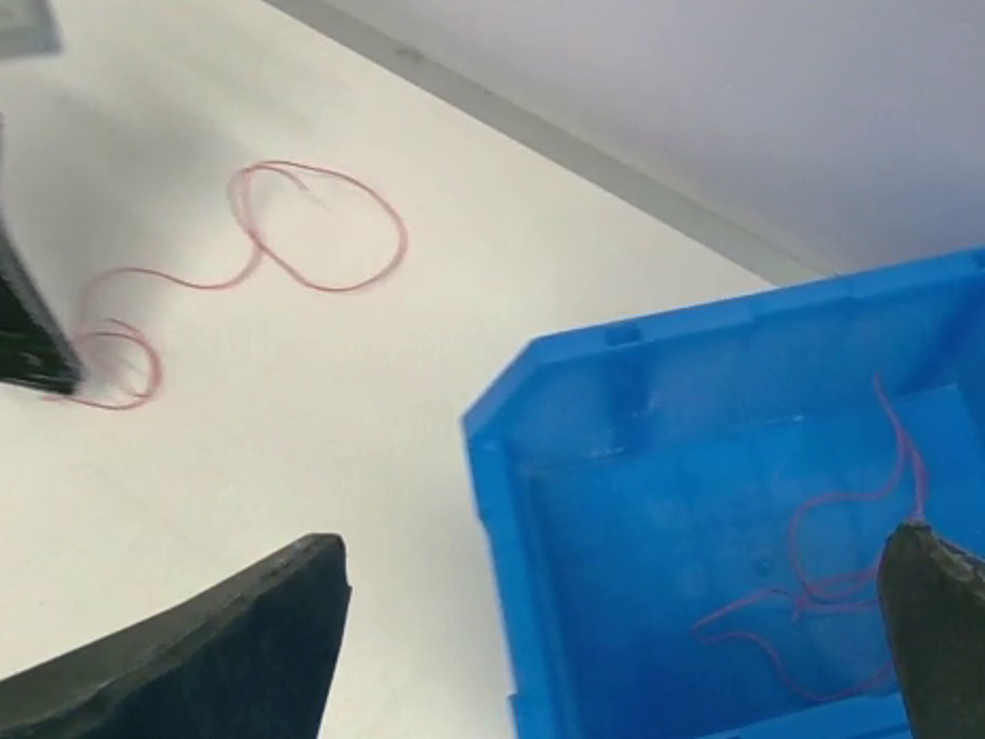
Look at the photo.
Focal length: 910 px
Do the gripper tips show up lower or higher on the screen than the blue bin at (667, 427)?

lower

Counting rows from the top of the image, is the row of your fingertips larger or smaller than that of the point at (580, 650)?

smaller

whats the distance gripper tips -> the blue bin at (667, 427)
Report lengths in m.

0.249m

